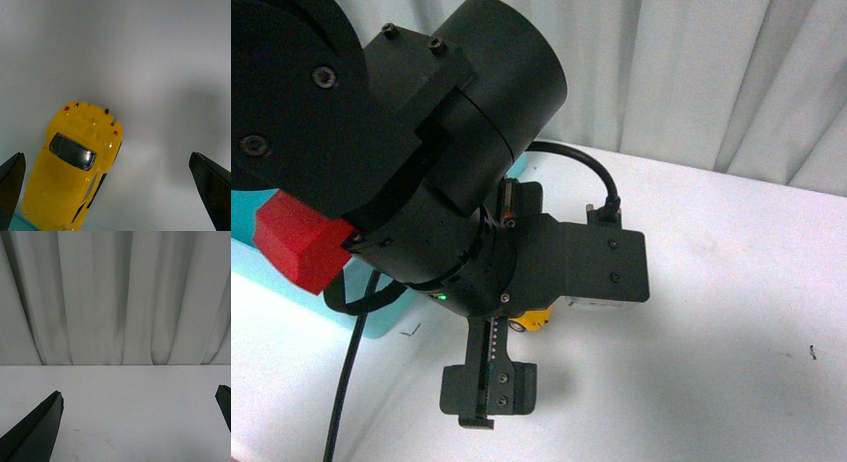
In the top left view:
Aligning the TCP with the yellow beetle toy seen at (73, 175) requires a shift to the left.
